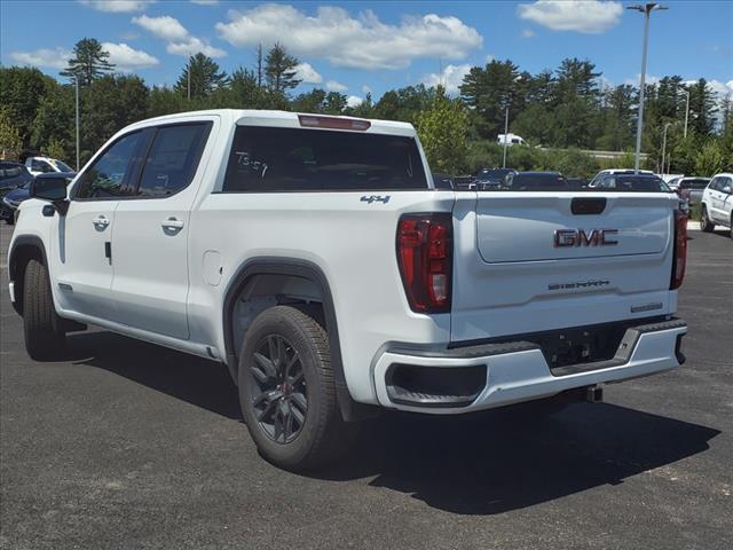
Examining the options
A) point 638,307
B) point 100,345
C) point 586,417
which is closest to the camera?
point 638,307

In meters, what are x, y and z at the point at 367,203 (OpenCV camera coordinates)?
(0.00, -0.33, 3.74)

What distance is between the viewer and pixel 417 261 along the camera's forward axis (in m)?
3.54

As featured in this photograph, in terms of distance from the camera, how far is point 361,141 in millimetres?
5699

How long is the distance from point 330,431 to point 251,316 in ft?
3.36

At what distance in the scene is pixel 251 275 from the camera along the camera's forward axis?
443 centimetres

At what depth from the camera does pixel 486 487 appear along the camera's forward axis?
13.7 feet

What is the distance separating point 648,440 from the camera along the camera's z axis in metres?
4.98

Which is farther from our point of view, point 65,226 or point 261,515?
point 65,226

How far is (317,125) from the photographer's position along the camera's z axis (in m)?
5.50

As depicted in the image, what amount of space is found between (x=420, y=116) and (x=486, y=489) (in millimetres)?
57415

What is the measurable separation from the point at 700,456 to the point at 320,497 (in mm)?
2276

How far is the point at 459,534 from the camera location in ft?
11.8

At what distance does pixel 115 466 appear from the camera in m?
4.46

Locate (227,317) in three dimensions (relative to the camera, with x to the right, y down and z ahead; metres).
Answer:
(-0.80, 0.25, 4.62)

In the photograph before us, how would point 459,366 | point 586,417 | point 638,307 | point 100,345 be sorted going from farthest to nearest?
point 100,345, point 586,417, point 638,307, point 459,366

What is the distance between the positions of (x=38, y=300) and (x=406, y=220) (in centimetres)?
430

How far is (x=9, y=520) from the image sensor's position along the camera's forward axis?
3768 mm

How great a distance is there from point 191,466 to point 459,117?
56612 millimetres

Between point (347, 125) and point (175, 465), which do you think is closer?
point (175, 465)

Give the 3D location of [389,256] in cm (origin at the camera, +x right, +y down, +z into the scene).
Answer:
(11, -9, 362)

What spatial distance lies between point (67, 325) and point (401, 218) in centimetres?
429

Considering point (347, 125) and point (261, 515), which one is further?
point (347, 125)
